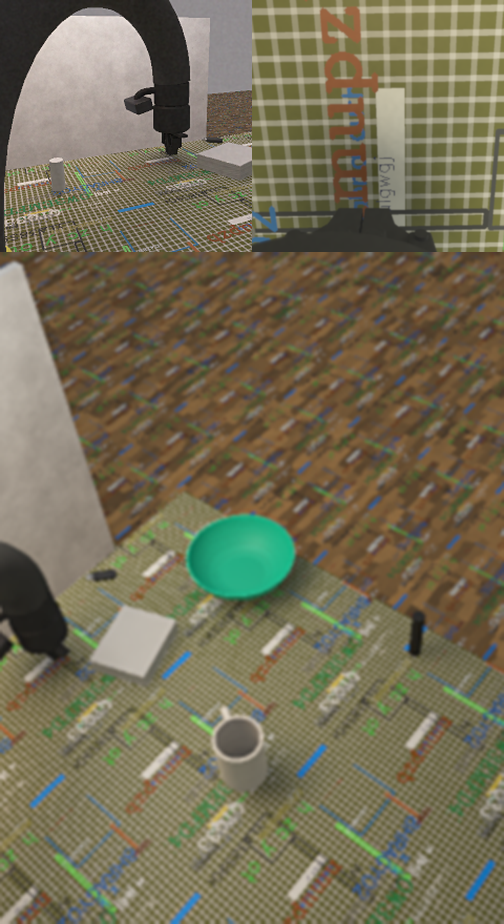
**Calculate the distance from the surface at (285,80) to the surface at (333,45). (Unit: inches) No need to be exact.**
Looks like 1 inch.

**What's the depth to the surface at (364,12)? (Unit: inches) No need to be exact.**
The surface at (364,12) sits about 4 inches away.

**Find the distance between the surface at (333,45) and the camera. (Unit: inches) No need to be exact.**
Close to 4 inches.

**Find the depth of the surface at (460,97). (Unit: inches) No need to be exact.**
It's about 4 inches away.

**Can you estimate how far the surface at (276,33) is from the surface at (460,97)? (Unit: inches) No need to be exact.**
Best guess: 3 inches.

**The surface at (383,178) from the surface at (364,12), distance? (Unit: inches) No need to be exact.**
Around 3 inches, point to point.

**distance camera the surface at (383,178)
(Unit: inches) No need to be exact.**
Maybe 5 inches.

